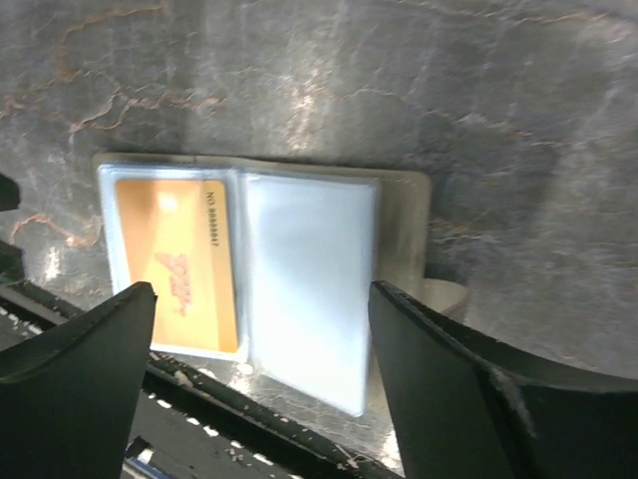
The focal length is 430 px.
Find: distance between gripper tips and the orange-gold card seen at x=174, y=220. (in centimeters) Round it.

~7 cm

